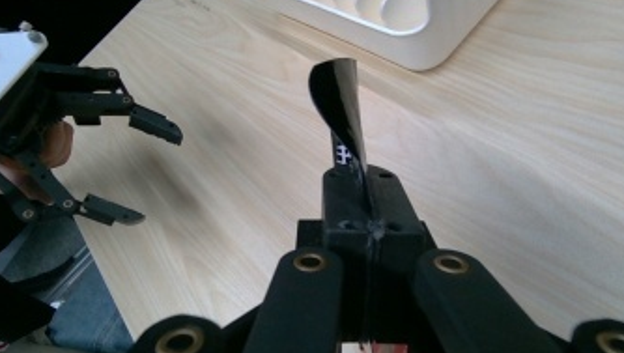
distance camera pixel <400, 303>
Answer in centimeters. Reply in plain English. Pixel <400, 303> appears at a camera distance of 7.9 centimeters.
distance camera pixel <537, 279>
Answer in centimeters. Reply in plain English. Pixel <537, 279> appears at a camera distance of 21.3 centimeters.
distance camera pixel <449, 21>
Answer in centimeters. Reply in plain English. Pixel <449, 21> appears at a camera distance of 26.5 centimeters.
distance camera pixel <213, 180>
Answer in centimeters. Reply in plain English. Pixel <213, 180> appears at a camera distance of 34.9 centimeters.
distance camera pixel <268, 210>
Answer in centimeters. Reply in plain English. Pixel <268, 210> appears at a camera distance of 30.9 centimeters.
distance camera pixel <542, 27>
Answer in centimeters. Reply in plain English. Pixel <542, 27> appears at a camera distance of 27.7 centimeters.
